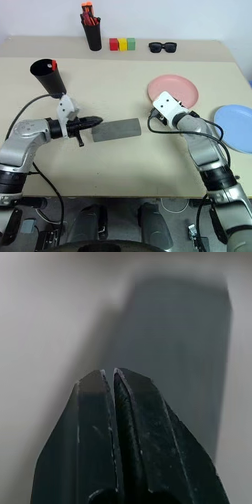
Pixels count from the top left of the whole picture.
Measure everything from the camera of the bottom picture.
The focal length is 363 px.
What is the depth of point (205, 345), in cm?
18.9
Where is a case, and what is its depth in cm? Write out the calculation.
Position in the image: (177, 349)
Endpoints: (103, 355), (226, 370)
Size in pixels = √((226 - 103)² + (370 - 355)²) = 124 px
Real size ≈ 6.3 cm
Depth = focal length × real size / size in pixels = 363 × 6.3 / 124 = 18.4 cm
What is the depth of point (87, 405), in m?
0.07
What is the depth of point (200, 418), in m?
0.16
